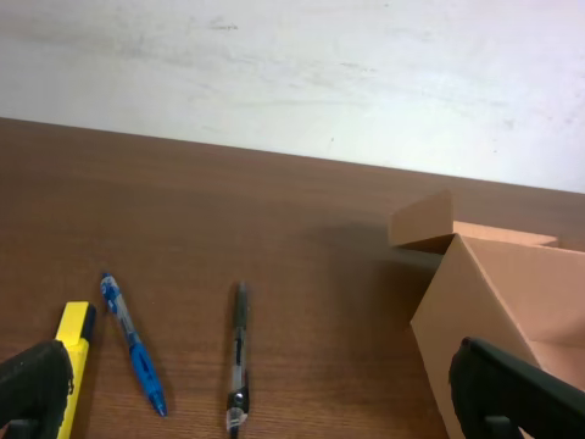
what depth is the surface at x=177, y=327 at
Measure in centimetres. approx. 30.8 centimetres
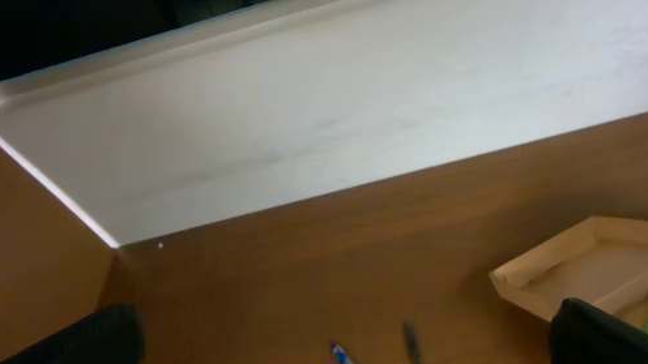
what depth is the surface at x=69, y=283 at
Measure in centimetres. approx. 79.9 centimetres
